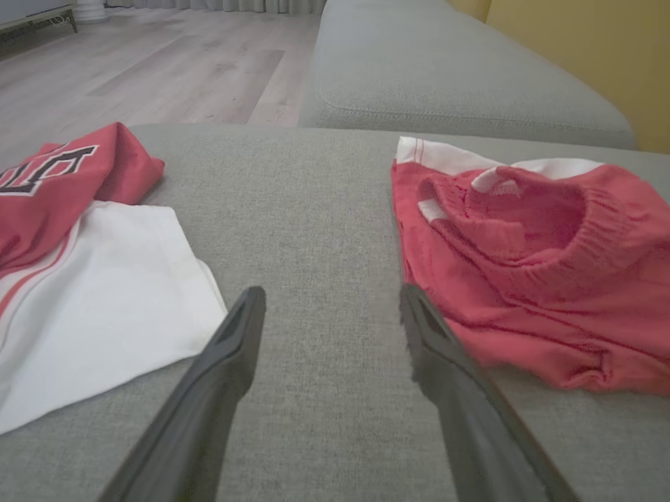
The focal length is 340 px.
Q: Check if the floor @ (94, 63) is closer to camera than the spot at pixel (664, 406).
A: No.
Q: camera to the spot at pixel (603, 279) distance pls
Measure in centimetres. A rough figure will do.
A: Approximately 14 centimetres.
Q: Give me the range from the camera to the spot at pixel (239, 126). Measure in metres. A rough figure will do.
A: Approximately 0.37 metres.
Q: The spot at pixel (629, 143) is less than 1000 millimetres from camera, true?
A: Yes.
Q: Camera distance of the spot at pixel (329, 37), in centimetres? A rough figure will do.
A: Approximately 83 centimetres.
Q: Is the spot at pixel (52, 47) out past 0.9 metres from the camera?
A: Yes.
